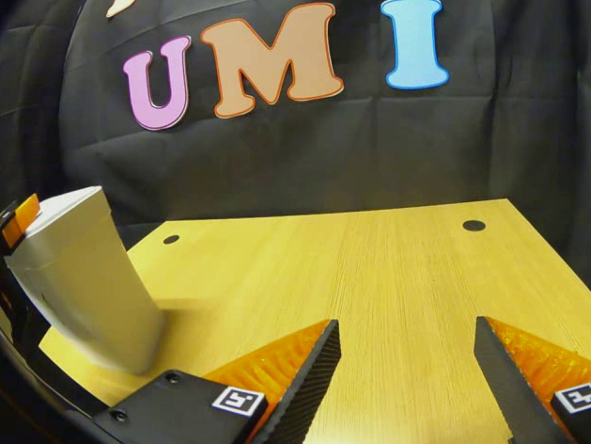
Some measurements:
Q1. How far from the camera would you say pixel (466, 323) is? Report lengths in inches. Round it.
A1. 16 in

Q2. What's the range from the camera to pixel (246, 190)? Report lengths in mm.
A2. 952 mm

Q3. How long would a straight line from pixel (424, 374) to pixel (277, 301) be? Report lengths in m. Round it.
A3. 0.30 m

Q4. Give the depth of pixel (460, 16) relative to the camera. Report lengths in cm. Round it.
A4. 58 cm

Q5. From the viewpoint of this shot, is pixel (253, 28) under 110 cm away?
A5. yep

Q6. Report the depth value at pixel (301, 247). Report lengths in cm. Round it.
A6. 74 cm

